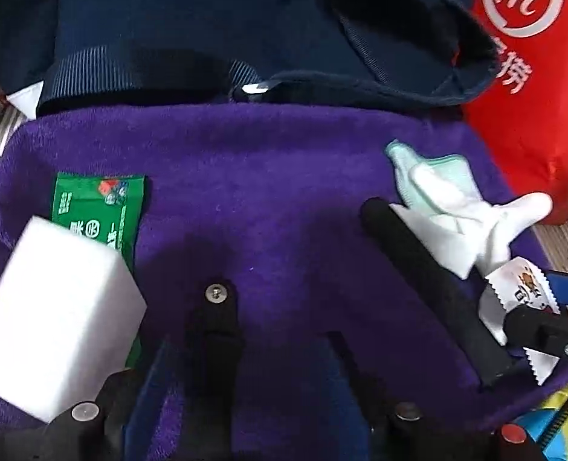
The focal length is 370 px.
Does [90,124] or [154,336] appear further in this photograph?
[90,124]

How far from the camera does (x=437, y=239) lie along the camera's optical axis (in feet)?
0.698

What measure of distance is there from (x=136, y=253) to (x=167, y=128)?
0.077 metres

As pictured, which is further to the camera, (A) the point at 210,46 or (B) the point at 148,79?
(A) the point at 210,46

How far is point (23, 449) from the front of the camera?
0.058 metres

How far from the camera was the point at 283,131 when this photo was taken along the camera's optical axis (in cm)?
23.2

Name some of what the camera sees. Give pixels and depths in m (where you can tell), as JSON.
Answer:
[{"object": "white sponge block", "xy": [56, 319]}, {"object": "black cylinder", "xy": [434, 292], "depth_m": 0.207}, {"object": "green packet", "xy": [104, 207], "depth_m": 0.191}, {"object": "purple towel", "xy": [264, 201], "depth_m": 0.221}, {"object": "white glove", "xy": [470, 213], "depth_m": 0.208}]

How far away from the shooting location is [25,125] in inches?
6.97

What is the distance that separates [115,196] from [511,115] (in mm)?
293

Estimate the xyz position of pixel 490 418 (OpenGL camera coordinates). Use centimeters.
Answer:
(10.1, -8.7, -14.1)

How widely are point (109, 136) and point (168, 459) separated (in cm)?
17.7

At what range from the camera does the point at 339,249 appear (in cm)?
21.5

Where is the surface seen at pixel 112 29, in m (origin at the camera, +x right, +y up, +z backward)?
(-0.109, 0.135, -0.199)

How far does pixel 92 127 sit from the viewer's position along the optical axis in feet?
0.625

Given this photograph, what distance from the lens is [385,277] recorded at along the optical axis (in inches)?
8.30

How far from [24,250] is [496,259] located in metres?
0.226

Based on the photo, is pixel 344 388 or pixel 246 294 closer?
pixel 344 388

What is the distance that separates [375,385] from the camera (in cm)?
8.9
